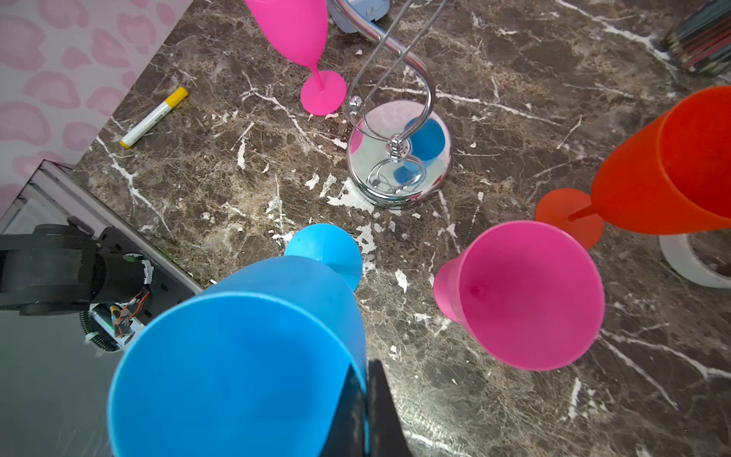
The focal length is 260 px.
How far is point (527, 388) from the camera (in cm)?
28.6
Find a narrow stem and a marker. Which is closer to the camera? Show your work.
Narrow stem: pixel (580, 214), depth ≈ 28.6 cm
Marker: pixel (171, 102), depth ≈ 43.8 cm
Compare the depths: 28.6 < 43.8
Closer to the camera: narrow stem
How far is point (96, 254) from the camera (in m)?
0.309
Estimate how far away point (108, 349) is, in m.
0.375
